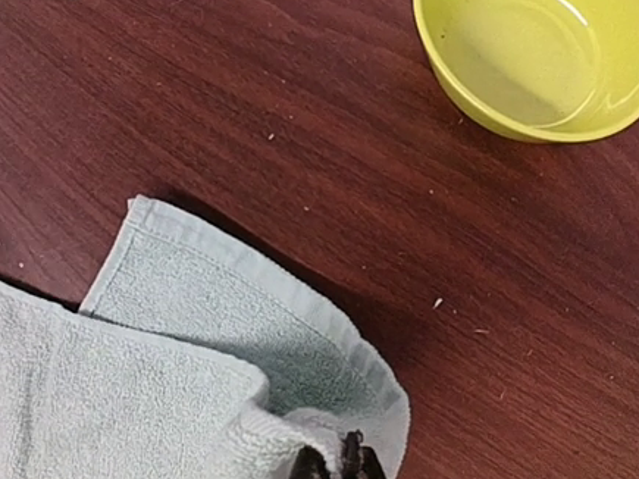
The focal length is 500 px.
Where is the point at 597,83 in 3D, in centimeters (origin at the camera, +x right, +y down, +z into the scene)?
(12.9, -7.1, 19.8)

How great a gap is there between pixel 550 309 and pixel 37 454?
0.266 m

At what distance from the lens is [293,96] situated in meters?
0.228

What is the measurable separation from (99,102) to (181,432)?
0.170m

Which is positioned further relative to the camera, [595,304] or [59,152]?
[59,152]

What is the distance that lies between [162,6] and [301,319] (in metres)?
0.178

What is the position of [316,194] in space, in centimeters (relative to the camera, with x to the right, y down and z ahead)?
(-0.1, -2.0, 22.3)

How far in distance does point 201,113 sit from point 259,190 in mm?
48

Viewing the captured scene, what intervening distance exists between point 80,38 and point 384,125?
17.6 centimetres

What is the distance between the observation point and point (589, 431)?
202 millimetres

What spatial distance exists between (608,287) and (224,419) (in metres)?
0.188

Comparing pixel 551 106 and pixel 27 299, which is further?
pixel 27 299

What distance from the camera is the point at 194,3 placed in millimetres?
237

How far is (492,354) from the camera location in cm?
21.0

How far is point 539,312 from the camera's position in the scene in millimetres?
210

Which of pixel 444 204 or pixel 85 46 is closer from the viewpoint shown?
pixel 444 204

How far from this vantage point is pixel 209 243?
221 millimetres

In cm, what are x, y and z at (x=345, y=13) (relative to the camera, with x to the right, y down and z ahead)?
(1.3, -11.2, 23.0)

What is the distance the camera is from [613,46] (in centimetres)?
19.0

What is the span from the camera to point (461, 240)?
0.708 feet

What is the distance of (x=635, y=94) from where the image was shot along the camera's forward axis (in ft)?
0.563
